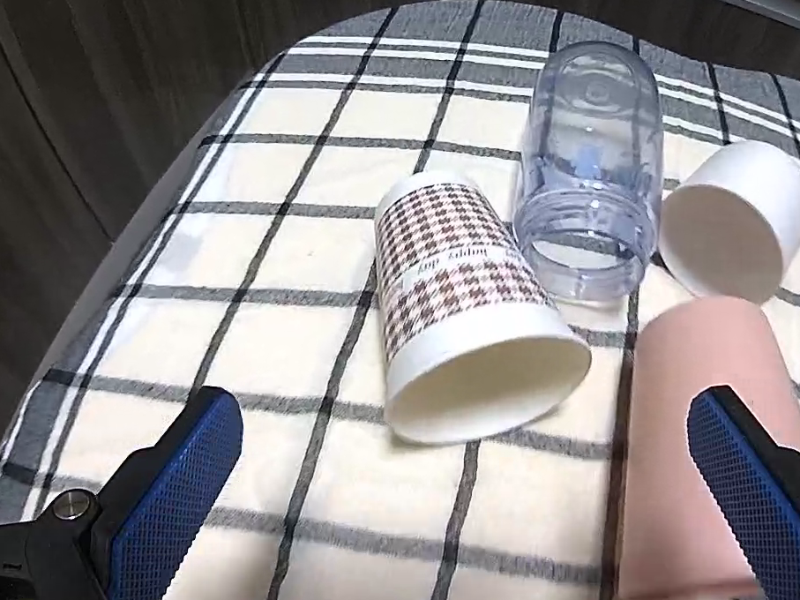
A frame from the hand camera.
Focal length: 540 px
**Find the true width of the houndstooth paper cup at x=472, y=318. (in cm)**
Approximately 6.0 centimetres.

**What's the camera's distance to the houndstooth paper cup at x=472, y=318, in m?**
Approximately 0.165 metres.

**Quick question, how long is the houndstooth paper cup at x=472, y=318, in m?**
Approximately 0.102 metres.

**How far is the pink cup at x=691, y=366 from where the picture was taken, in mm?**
Approximately 173 millimetres.

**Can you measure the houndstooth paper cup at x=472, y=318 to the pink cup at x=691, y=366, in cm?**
Approximately 7.9 centimetres.

